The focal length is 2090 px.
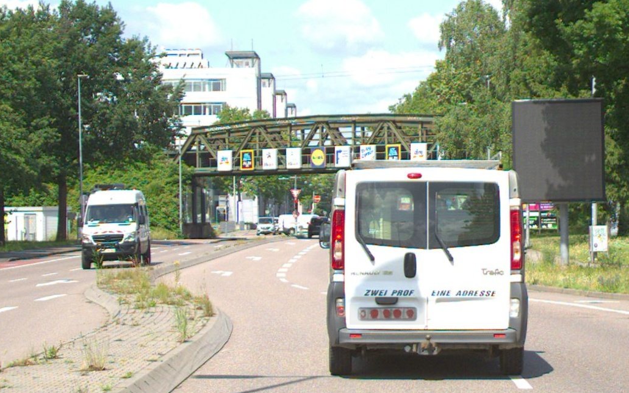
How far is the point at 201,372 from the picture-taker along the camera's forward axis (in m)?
19.6

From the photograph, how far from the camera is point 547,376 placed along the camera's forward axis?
19.8 metres

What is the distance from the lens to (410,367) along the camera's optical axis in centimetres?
2118

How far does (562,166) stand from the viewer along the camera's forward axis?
55.2 m

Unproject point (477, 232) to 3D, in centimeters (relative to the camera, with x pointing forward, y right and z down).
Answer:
(2075, 162, 36)

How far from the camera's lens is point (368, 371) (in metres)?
20.3

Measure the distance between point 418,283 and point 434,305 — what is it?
0.80ft

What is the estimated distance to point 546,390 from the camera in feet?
60.6

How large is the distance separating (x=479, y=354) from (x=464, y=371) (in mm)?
1864

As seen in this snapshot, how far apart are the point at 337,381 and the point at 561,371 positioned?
8.49 feet

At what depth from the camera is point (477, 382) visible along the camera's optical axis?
63.6 feet

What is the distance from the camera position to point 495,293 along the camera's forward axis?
18524mm

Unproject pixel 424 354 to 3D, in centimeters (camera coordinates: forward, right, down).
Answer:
(1848, 97, 139)

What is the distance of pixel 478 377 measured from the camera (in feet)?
65.0

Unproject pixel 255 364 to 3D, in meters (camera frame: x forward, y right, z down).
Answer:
(21.50, -0.61, 1.71)
